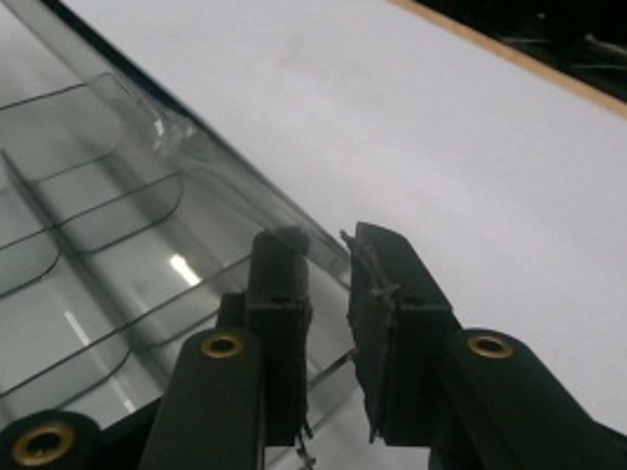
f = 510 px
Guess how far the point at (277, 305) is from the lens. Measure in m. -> ~0.077 m.
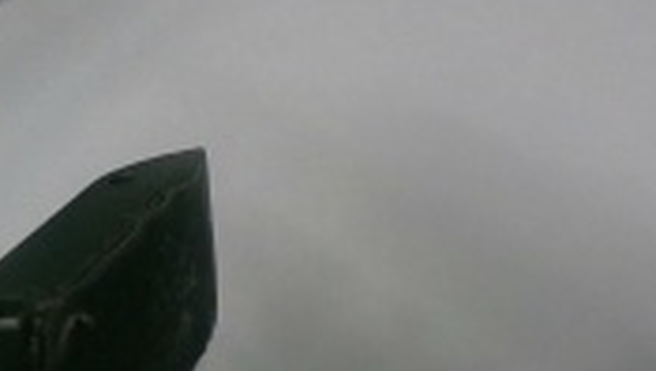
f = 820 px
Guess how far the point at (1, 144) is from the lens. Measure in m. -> ~0.155 m.
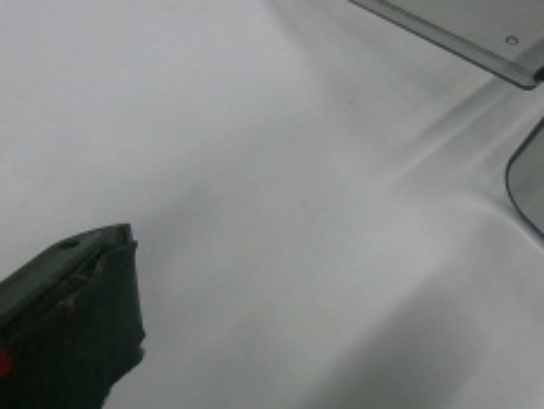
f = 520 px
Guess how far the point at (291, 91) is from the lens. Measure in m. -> ~0.161 m.
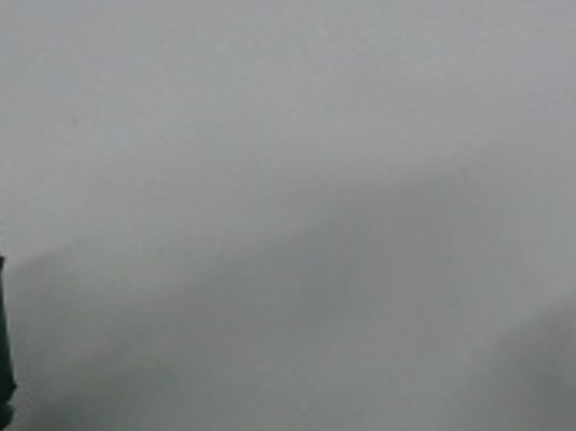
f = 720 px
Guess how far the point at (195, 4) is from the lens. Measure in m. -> ~0.146 m.
